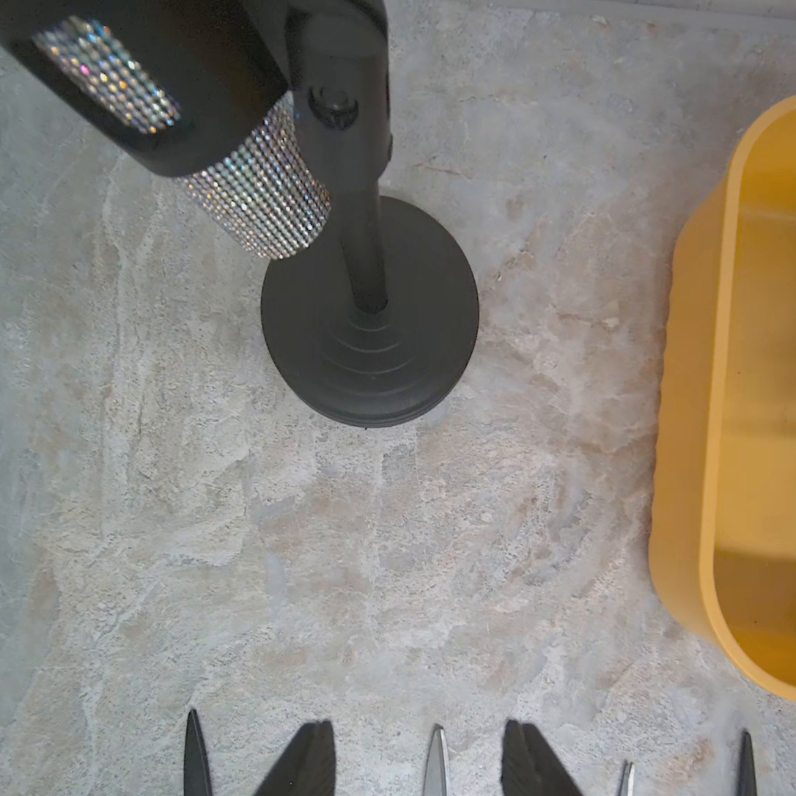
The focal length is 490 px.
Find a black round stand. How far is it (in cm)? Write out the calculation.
Pixel: (370, 364)
Opposite edges: (291, 389), (456, 242)
Apparent size = sqrt((456 - 291)**2 + (389 - 242)**2) = 221 px
Actual size ~ 10.4 cm
Distance = focal length * actual size / apparent size = 490 * 10.4 / 221 = 23.1 cm
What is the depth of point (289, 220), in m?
0.145
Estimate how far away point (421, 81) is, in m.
0.263
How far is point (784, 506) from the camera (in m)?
0.257
